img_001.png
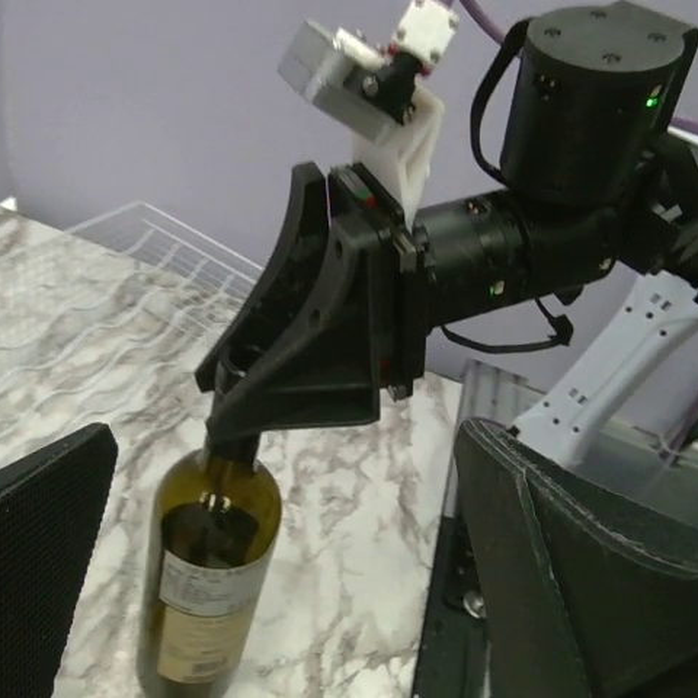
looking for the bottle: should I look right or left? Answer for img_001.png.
left
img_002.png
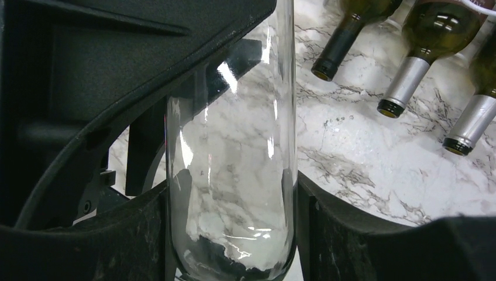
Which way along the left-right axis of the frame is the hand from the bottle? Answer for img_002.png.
left
